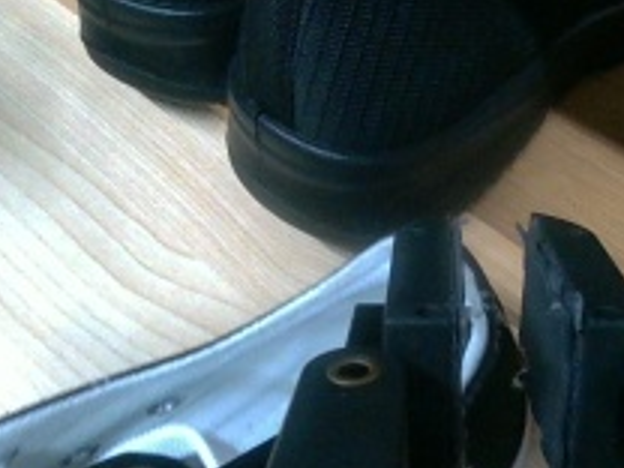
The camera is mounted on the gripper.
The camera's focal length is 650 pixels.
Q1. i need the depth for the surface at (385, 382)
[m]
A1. About 0.07 metres.

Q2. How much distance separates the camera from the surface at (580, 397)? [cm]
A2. The depth is 8 centimetres.

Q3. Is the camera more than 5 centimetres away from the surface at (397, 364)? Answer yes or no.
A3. yes

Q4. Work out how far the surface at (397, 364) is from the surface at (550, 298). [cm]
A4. roughly 3 centimetres

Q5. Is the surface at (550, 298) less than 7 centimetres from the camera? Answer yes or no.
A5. no

